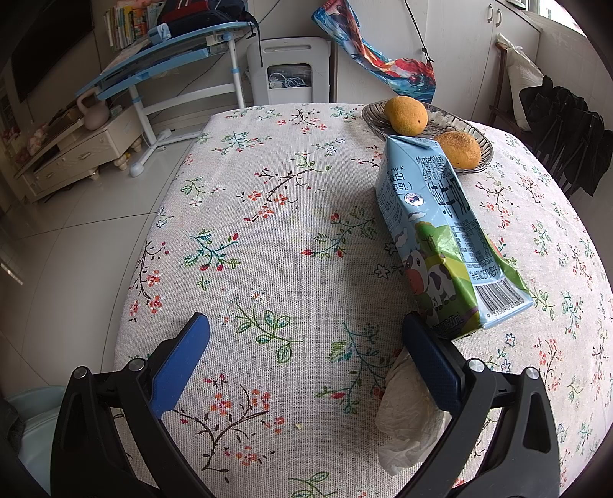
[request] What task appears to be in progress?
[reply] The gripper appears to be picking up or moving the crumpled white tissue on the table.
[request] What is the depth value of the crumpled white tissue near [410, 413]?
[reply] ~7.0 centimetres
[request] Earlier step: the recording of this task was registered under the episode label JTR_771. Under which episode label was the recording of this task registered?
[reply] The recording was registered under the episode label JTR_771.
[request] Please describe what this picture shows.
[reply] The picture shows a two-fingered gripper above a table covered with a floral cloth, on which there are a blue and green carton, a crumpled white tissue and a dish holding two round orange-brown items, with a room in the background.
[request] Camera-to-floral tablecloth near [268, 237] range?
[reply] ~14.1 centimetres
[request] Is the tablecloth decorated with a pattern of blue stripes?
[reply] No, the tablecloth is decorated with a floral pattern of small flowers and leafy sprigs.
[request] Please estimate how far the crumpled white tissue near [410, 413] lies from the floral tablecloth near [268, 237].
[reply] ~12.0 centimetres
